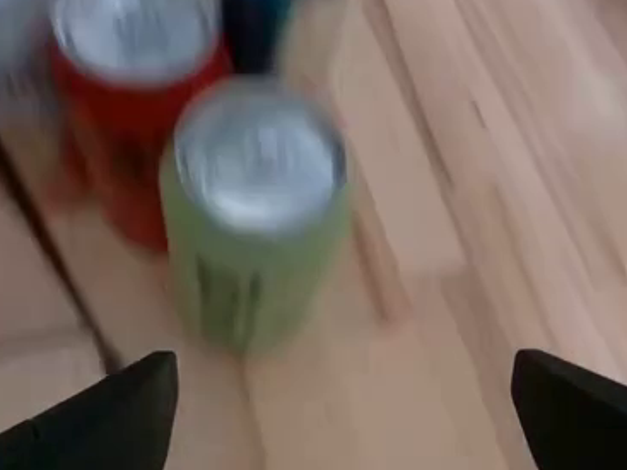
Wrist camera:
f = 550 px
In the tool frame, what's the up-or-down component of the offset to the red can located at column 139, row 55 from the tool axis? Use meters.
Up by 0.06 m

In gripper-forward terms, how far away is the red can located at column 139, row 55 from the tips? Use meters.
0.10 m

how much further does the gripper need to advance to be level with the green can located at column 253, row 176
Use meters.
0.07 m

Must the end effector translate rightward to align with the green can located at column 253, row 176? (Y/N)
N

For alignment with the red can located at column 139, row 55, would you move the gripper left or right?
Left

